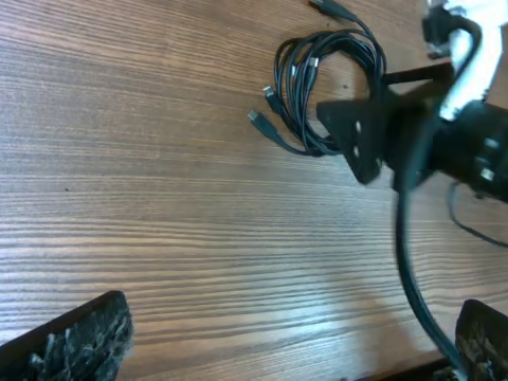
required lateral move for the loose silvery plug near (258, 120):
left
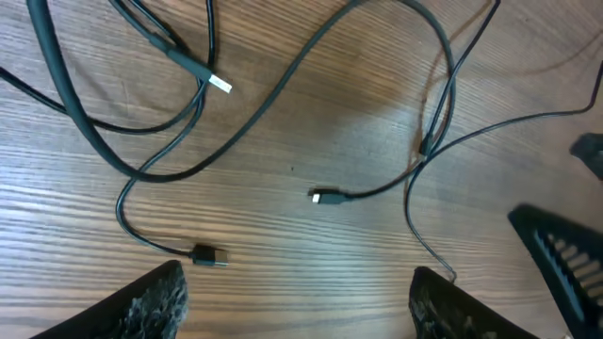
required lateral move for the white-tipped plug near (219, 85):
left
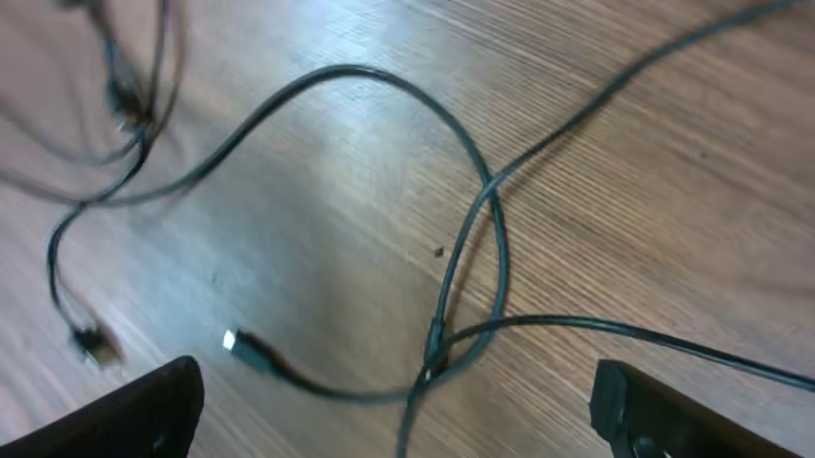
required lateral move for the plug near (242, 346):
left
